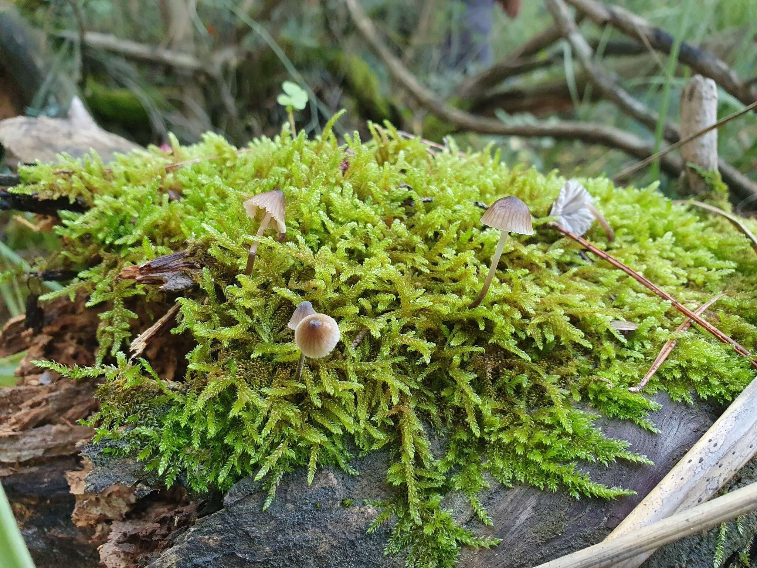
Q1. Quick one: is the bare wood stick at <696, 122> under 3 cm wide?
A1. Yes.

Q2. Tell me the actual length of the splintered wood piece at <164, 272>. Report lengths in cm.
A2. That's around 3 cm.

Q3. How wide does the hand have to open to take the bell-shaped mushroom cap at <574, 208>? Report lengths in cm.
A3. 2 cm

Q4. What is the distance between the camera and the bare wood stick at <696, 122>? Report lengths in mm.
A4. 275 mm.

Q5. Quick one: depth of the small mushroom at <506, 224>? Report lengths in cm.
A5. Its depth is about 16 cm.

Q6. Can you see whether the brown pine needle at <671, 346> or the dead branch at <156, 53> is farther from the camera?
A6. The dead branch is the more distant one.

